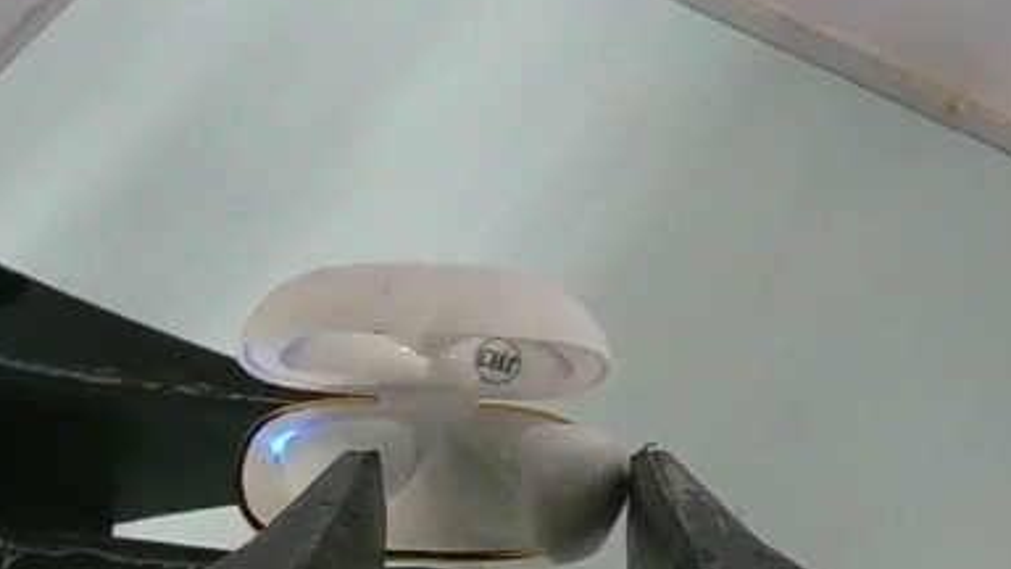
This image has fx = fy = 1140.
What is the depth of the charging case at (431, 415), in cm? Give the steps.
Physical span ≈ 4.1 cm
Edges: (431, 264), (431, 559)
Span in pixels = 559 - 264 = 295 px
Depth = focal length * physical span / span in pixels = 1140 * 4.1 / 295 = 15.8 cm
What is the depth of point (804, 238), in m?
0.598
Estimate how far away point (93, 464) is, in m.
0.191
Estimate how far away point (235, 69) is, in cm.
68.9
